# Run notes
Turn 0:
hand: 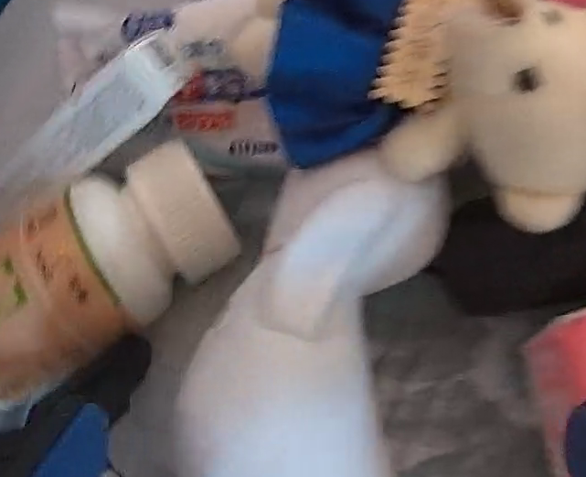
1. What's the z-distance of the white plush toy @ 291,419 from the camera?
107 mm
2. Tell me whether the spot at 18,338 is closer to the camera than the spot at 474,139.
no
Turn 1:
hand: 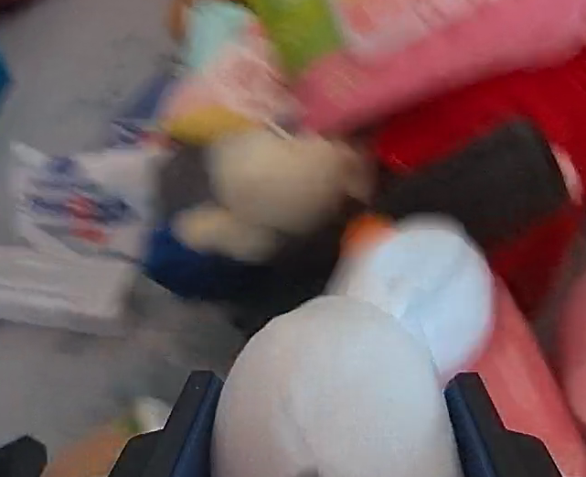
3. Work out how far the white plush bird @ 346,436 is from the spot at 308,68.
164 mm
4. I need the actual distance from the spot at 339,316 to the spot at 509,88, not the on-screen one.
128 mm
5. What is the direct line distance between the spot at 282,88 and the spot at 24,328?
182 mm
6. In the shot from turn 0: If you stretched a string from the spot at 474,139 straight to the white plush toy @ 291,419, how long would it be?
66 mm
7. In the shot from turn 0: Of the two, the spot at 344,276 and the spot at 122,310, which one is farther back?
the spot at 122,310
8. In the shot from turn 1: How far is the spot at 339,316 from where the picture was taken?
110 mm
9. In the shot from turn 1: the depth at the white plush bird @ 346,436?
93 mm
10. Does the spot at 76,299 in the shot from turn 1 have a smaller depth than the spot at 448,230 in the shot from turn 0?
no
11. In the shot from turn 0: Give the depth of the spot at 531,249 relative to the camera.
118 mm
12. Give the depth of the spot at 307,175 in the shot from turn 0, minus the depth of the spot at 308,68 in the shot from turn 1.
-93 mm
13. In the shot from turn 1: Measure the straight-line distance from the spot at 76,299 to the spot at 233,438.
185 mm
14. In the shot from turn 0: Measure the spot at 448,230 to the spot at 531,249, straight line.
22 mm
